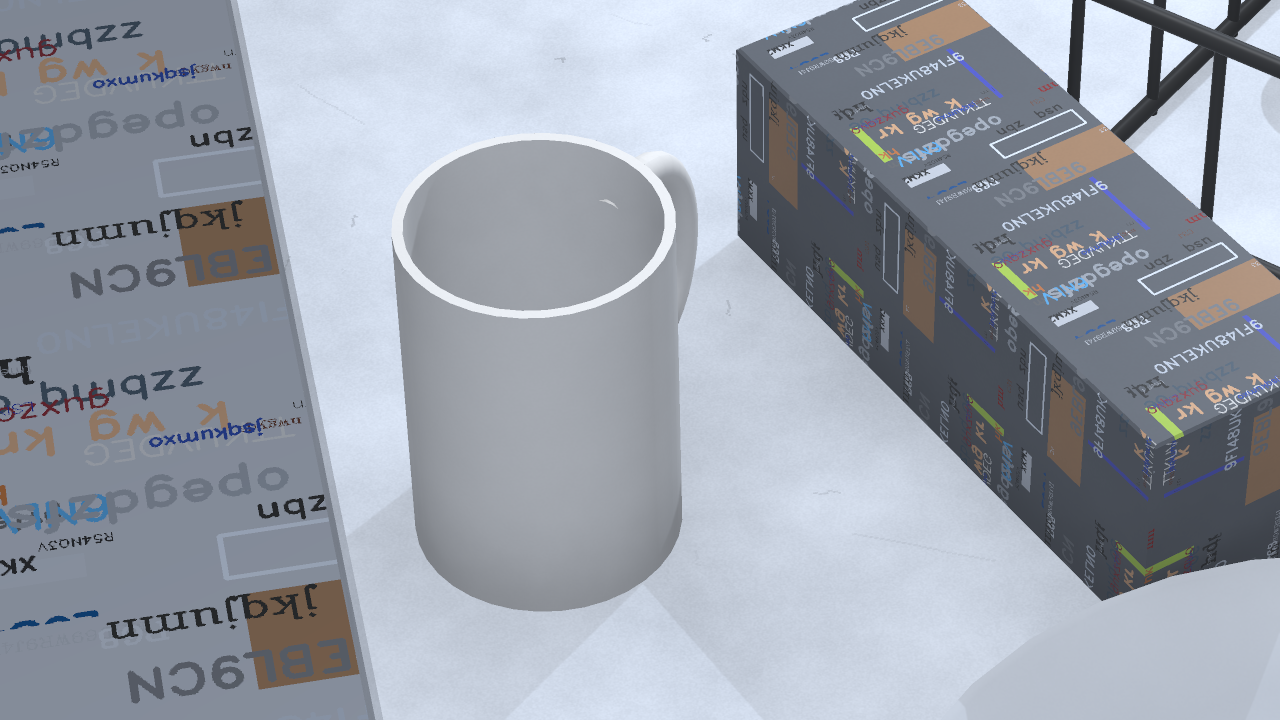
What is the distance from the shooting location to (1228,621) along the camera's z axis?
1137 millimetres

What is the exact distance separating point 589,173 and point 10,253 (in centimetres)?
132.6

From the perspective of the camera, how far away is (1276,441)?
1.138 m

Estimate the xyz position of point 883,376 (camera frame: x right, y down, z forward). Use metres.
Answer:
(0.072, 0.005, 1.236)

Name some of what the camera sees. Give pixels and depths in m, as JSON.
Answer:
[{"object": "mug", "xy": [544, 392], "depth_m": 1.116}]

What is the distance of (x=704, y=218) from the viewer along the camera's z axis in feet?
4.249

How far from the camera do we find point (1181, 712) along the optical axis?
3.688 ft

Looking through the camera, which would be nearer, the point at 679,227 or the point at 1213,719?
the point at 1213,719

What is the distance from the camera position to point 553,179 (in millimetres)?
1161

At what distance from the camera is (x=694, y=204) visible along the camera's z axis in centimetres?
119.4

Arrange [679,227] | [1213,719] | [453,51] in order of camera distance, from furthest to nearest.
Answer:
1. [453,51]
2. [679,227]
3. [1213,719]

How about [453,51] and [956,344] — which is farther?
[453,51]

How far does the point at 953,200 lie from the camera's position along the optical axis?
1.185 metres

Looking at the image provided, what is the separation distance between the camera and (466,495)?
115.0 cm

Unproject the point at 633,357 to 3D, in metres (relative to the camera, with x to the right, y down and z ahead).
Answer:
(-0.002, -0.001, 1.122)

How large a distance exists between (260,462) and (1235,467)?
122.3 centimetres

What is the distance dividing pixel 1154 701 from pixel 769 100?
223mm
